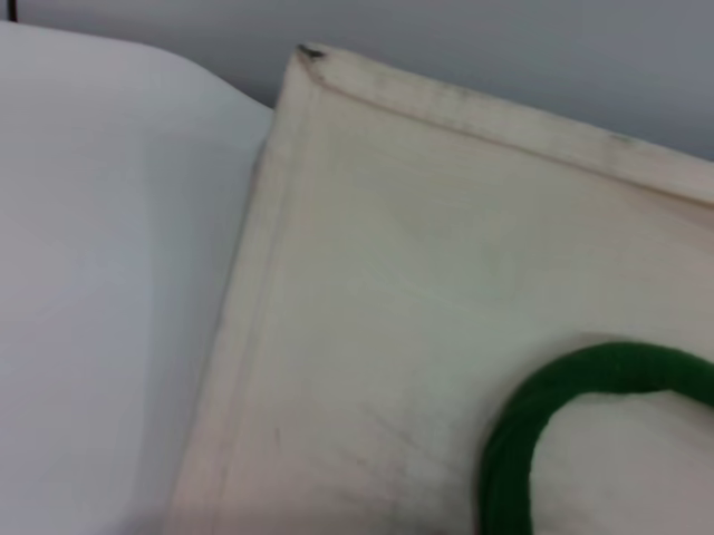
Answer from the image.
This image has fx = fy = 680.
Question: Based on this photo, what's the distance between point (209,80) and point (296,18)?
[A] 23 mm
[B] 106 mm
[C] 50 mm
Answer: [C] 50 mm

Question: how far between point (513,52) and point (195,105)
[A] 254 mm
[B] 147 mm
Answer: [B] 147 mm

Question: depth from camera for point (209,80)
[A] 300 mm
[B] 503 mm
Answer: [A] 300 mm

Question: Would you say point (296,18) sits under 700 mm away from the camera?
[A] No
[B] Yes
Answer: [B] Yes

